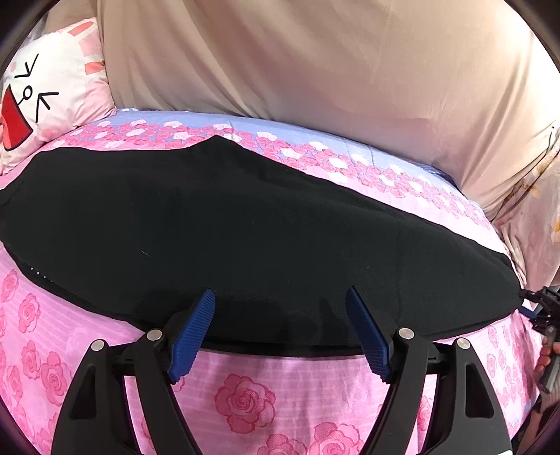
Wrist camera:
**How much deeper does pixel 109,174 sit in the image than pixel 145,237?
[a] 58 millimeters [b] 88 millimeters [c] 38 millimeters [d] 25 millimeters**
[c] 38 millimeters

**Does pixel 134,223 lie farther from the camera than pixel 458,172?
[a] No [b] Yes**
[a] No

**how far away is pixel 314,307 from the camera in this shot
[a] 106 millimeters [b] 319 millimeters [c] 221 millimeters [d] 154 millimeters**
[d] 154 millimeters

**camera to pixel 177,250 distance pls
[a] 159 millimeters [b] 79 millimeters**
[a] 159 millimeters

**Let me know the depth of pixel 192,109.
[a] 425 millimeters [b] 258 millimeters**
[a] 425 millimeters

